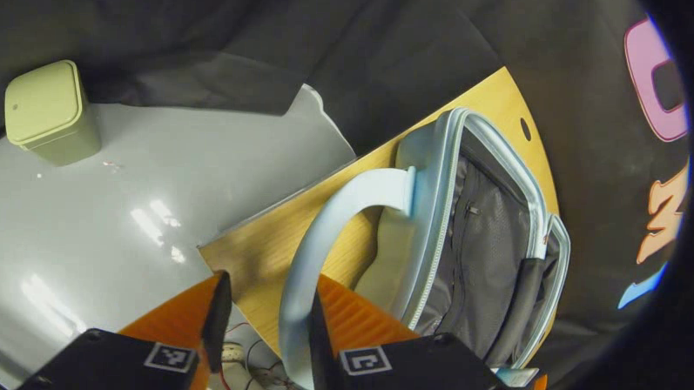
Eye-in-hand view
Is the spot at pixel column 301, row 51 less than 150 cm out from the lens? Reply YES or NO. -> YES.
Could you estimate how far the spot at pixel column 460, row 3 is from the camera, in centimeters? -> 49.8 cm.
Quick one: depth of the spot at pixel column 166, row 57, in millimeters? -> 491 mm.
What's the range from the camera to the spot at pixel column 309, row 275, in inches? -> 4.3 in.
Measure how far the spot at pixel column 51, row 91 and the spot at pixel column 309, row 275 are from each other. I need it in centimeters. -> 74.8 cm.
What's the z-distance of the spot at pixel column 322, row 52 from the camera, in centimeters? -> 74.4 cm.
